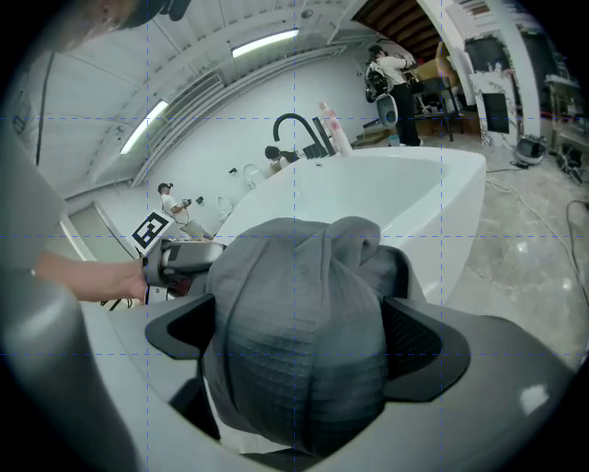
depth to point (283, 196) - 5 feet
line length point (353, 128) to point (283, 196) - 10 feet
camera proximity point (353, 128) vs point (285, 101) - point (285, 101)
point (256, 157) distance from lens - 9 feet
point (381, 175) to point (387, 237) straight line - 1 foot
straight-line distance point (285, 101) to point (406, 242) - 12 feet
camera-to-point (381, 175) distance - 1 foot
